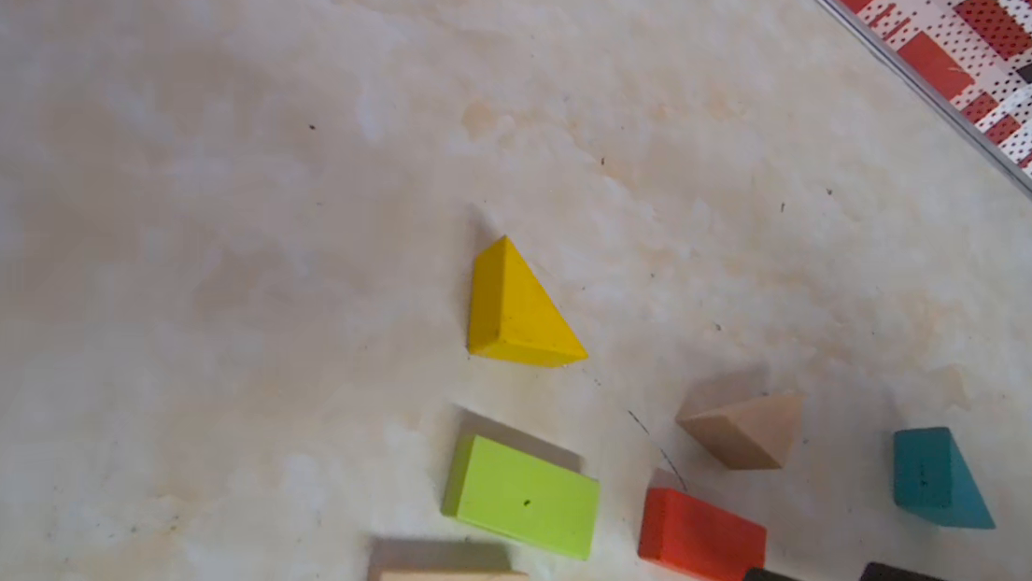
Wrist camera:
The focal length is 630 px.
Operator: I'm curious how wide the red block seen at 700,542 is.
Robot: 3.0 centimetres
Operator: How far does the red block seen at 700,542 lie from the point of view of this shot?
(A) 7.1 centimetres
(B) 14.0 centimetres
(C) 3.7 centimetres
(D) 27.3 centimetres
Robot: (D)
